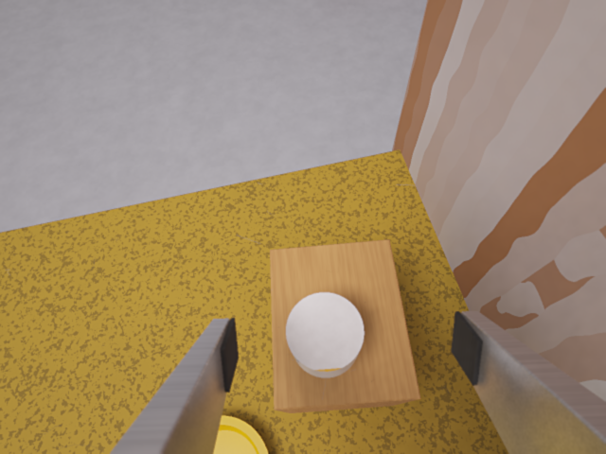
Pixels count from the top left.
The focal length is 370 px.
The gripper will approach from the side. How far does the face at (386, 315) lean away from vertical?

90 degrees

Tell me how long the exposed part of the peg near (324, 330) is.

2.1 centimeters

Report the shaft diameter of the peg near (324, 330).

2.7 centimeters

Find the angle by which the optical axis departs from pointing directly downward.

28 degrees

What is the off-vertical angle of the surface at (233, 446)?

90 degrees

